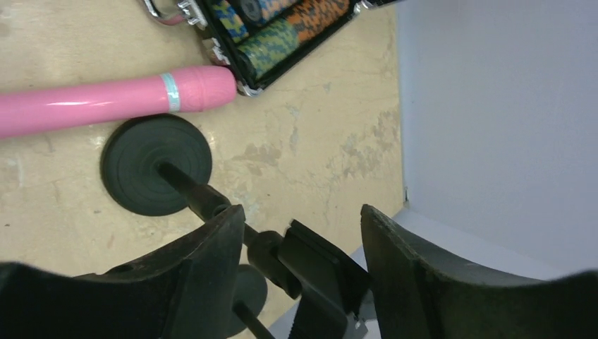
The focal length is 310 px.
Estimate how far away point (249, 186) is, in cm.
41.0
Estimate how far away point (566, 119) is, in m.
0.438
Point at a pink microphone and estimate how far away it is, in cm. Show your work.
Location: (194, 88)
Opposite edges: (113, 81), (119, 119)
Apparent span = √((119 - 113)² + (119 - 81)²) = 38 px
Actual span ≈ 3.2 cm
Distance = focal length × actual span / apparent span = 310 × 3.2 / 38 = 26.1 cm
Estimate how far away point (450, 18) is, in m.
0.486
